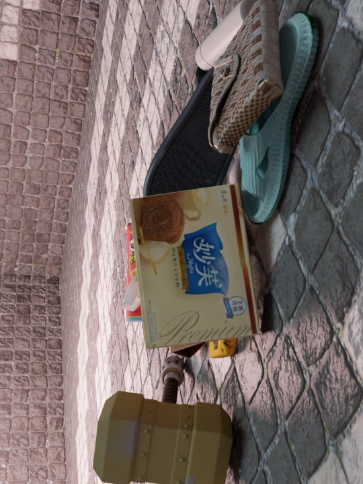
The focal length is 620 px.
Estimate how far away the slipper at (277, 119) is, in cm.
79.8
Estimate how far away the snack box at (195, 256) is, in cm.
83.8
